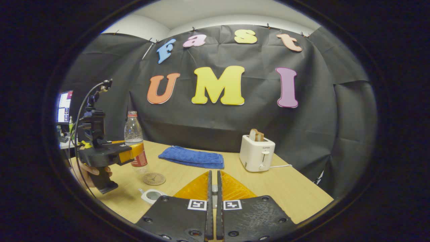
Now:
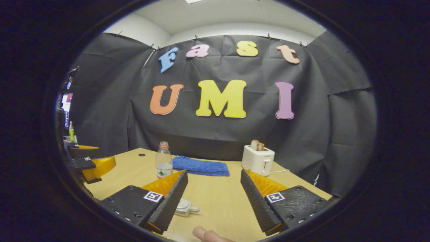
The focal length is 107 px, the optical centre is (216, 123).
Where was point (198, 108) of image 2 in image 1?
[193, 95]
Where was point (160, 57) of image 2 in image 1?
[158, 50]
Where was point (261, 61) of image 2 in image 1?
[260, 48]
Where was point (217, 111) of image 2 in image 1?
[213, 97]
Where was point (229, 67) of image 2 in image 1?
[226, 54]
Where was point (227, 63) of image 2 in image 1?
[225, 50]
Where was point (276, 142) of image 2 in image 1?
[279, 133]
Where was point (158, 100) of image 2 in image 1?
[155, 89]
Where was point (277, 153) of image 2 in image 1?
[280, 145]
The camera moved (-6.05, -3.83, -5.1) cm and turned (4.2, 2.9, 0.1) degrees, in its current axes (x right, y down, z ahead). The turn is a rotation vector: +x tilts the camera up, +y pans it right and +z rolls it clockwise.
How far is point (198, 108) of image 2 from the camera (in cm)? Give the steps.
Match in image 1: (193, 95)
Lens distortion: too large to triangulate
Depth ≈ 78.3 cm
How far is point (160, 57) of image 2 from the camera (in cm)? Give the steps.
Match in image 1: (158, 50)
Lens distortion: too large to triangulate
Depth ≈ 91.5 cm
